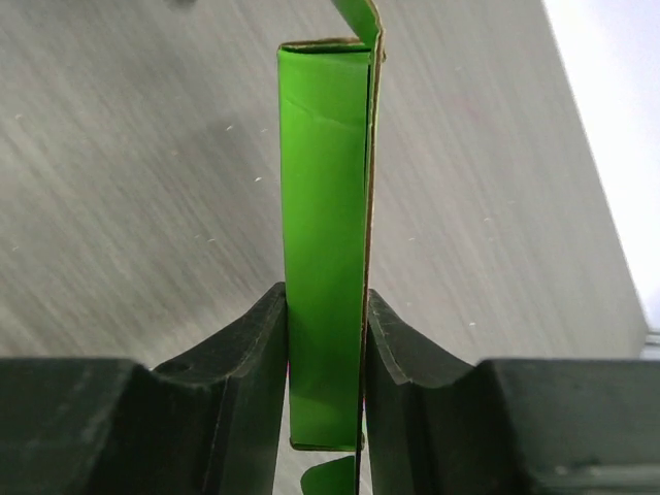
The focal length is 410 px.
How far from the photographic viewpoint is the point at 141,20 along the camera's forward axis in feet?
0.702

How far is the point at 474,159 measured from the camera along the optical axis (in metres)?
0.402

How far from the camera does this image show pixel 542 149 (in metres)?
0.500

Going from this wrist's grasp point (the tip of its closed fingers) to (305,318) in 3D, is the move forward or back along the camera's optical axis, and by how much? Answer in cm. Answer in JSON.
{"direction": "back", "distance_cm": 3.1}

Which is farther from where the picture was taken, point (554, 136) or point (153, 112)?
point (554, 136)

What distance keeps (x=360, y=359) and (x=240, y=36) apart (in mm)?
220

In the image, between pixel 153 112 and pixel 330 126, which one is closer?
pixel 330 126

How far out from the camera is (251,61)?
9.97 inches

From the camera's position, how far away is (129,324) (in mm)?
200

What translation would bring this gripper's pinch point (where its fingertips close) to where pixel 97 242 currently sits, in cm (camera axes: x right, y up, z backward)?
(-11.0, 2.0, -4.4)

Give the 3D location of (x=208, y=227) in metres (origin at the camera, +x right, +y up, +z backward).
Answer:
(-0.070, 0.011, -0.229)

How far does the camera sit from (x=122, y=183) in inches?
7.97

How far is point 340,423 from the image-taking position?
128 millimetres

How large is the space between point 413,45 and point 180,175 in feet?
0.809

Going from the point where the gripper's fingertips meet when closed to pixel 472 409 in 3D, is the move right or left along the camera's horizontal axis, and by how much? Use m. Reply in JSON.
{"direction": "right", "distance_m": 0.018}

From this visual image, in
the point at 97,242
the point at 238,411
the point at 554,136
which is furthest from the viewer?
the point at 554,136

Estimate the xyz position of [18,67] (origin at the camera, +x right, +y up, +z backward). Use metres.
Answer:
(-0.141, 0.081, -0.180)

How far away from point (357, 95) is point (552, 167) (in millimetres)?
504

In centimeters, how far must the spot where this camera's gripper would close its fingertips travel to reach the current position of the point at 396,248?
18.3

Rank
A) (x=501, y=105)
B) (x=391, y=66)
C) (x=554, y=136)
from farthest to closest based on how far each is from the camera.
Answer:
(x=554, y=136), (x=501, y=105), (x=391, y=66)

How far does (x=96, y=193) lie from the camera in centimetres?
19.5

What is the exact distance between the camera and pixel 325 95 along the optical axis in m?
0.097

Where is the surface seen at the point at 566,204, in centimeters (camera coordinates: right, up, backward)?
(31.2, 5.6, -53.2)

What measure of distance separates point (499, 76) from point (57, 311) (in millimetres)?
463

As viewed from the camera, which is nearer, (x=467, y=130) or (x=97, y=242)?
(x=97, y=242)

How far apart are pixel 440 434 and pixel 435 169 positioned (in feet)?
1.093
